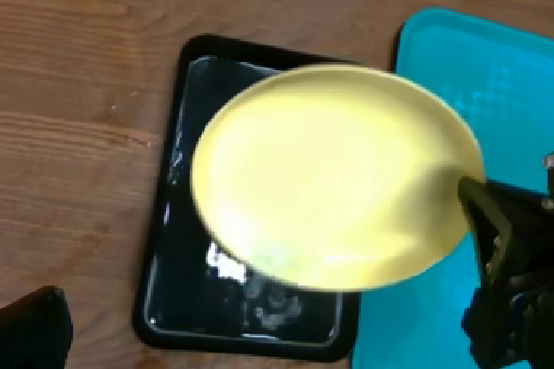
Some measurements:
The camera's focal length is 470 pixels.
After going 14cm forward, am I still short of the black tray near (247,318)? Yes.
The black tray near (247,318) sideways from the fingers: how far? From here, 4.6cm left.
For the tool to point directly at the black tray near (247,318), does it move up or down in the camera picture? Camera frame says down.
